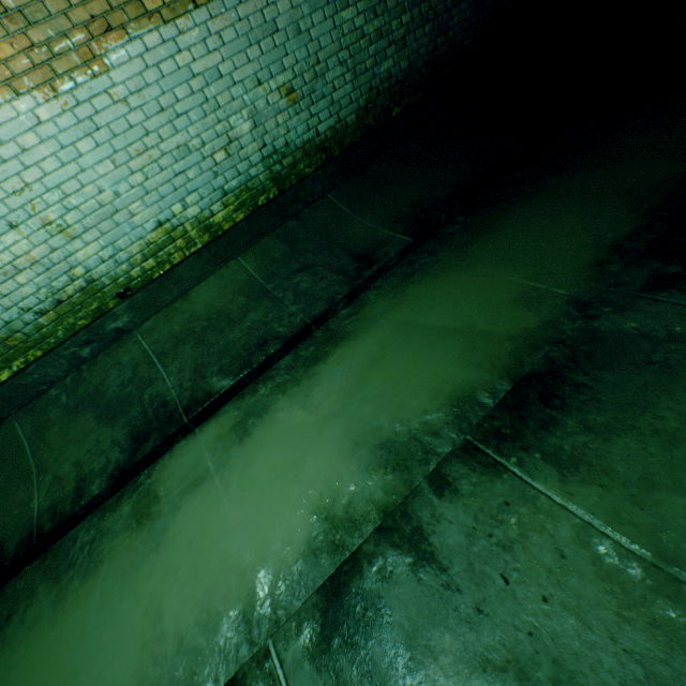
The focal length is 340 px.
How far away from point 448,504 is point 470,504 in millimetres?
92

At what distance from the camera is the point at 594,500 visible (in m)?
1.31

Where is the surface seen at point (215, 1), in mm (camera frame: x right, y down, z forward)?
(-1073, -2885, 2898)

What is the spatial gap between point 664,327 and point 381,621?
189cm

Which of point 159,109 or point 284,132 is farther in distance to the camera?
point 284,132

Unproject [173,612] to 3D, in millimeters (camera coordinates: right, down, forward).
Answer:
(-900, 1428, 1817)

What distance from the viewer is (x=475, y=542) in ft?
4.56

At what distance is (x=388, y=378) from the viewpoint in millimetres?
2344

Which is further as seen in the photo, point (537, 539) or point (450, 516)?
point (450, 516)

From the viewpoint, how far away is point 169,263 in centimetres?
351

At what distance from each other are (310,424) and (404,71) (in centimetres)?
429

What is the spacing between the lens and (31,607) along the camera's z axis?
2189 millimetres

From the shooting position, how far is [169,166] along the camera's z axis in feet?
10.5

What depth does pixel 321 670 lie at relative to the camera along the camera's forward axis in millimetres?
1307

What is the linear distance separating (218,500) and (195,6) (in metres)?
3.87

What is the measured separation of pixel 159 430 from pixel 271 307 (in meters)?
1.41

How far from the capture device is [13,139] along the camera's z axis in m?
2.58

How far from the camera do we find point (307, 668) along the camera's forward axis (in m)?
1.33

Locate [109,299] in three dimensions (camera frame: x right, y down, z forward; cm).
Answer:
(-227, -42, 335)

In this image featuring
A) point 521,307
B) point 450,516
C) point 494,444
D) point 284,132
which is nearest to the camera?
point 450,516

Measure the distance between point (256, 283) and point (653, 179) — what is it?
348cm

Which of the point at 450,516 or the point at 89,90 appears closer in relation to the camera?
the point at 450,516

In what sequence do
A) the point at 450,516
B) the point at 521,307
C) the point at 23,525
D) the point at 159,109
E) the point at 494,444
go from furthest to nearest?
the point at 159,109
the point at 23,525
the point at 521,307
the point at 494,444
the point at 450,516
